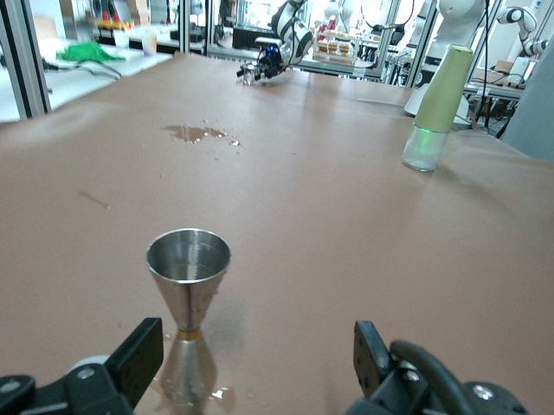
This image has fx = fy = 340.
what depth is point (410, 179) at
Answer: That's 64.5 cm.
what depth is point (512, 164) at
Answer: That's 81.5 cm.
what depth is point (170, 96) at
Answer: That's 93.5 cm.
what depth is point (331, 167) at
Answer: That's 64.4 cm.
